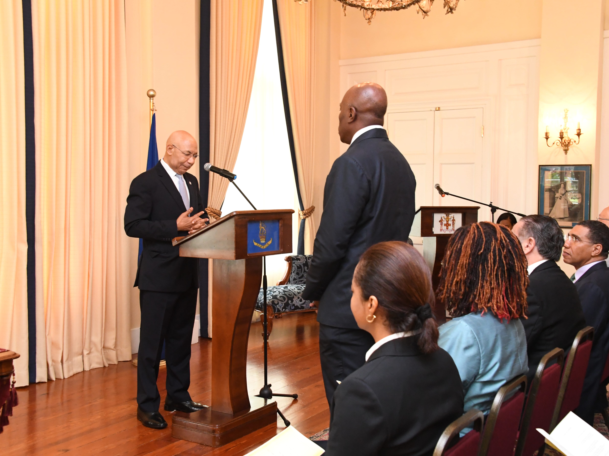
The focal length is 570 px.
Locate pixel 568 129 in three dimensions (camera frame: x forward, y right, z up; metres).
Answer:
(7.30, 3.35, 1.25)

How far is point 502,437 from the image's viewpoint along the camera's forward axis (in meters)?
1.75

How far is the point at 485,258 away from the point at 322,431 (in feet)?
6.92

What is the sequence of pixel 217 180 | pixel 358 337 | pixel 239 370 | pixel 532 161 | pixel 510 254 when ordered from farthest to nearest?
pixel 532 161 > pixel 217 180 > pixel 239 370 > pixel 358 337 > pixel 510 254

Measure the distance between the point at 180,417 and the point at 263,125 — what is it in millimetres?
4877

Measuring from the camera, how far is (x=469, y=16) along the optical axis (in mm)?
8157

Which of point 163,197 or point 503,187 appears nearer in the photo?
point 163,197

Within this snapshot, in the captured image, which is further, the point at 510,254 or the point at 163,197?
the point at 163,197

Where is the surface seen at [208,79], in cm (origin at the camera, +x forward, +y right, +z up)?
(629, -105, 163)

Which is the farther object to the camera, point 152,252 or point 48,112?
point 48,112

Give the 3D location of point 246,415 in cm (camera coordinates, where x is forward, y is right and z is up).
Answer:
(351, -35, -115)

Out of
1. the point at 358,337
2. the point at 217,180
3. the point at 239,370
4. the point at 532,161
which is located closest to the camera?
the point at 358,337

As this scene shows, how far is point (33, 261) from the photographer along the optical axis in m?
4.50

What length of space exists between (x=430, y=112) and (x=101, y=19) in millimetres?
5020

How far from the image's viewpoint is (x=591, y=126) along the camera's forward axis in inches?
282

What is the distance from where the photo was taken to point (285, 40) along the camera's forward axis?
7605 millimetres

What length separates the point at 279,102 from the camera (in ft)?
25.8

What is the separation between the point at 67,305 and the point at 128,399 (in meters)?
1.07

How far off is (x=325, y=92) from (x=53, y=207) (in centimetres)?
522

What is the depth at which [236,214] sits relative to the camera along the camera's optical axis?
3.08 m

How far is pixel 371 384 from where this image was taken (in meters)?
1.37

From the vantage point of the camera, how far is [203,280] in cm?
626

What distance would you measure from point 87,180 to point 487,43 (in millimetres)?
5827
